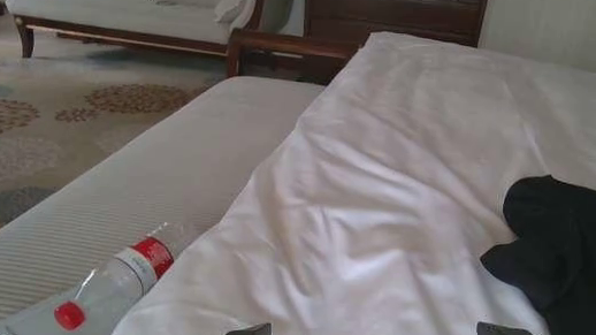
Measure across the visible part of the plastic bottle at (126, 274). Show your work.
Actual size ≈ 20.1 cm
Opposite edges: (72, 330), (175, 225)
Size in the image = √((175 − 72)² + (330 − 225)²) = 147 px
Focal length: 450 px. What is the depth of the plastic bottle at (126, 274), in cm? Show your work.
Depth = focal length × actual size ÷ size in the image = 450 × 20.1 ÷ 147 = 61.5 cm
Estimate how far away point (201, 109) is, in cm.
128.3
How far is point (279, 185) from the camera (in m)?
0.581
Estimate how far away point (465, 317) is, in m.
0.390
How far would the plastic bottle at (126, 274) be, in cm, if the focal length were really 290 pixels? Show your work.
Depth = focal length × actual size ÷ size in the image = 290 × 20.1 ÷ 147 = 39.7 cm
